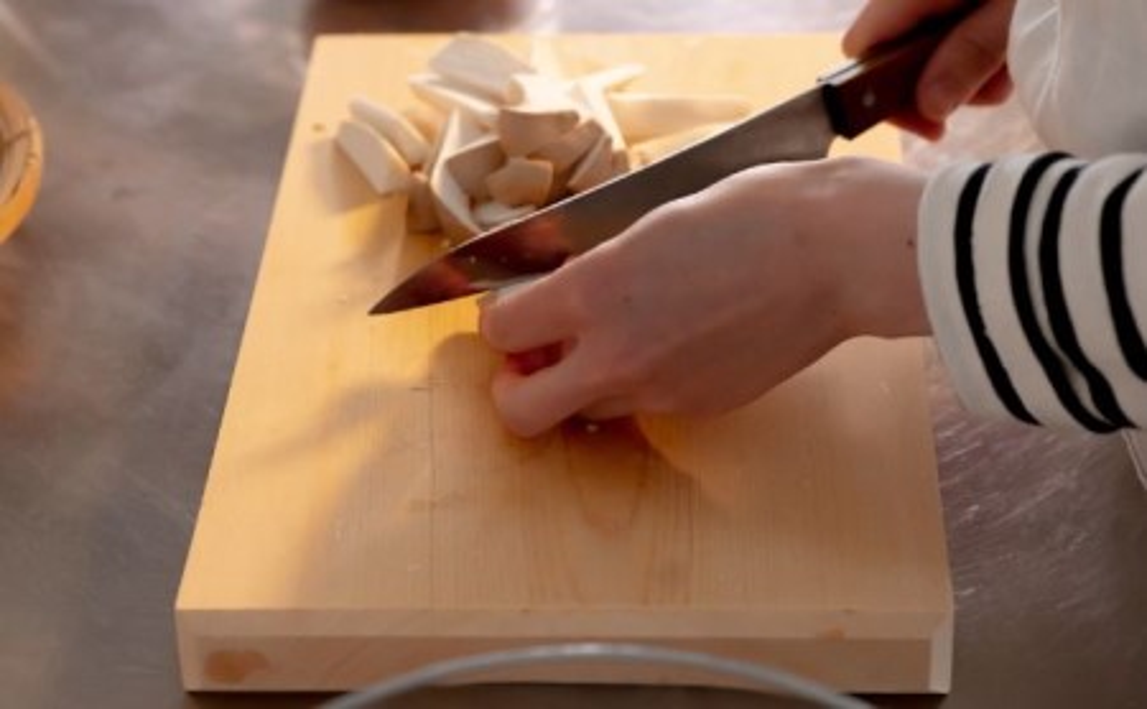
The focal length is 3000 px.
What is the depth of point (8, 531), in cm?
115.8
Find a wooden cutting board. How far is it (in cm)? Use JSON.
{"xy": [551, 518], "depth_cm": 111.2}
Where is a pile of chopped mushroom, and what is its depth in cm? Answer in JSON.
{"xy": [516, 133], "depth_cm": 123.7}
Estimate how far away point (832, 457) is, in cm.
114.0
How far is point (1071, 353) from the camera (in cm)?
101.0
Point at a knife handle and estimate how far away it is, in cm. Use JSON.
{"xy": [880, 80], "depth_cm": 124.8}
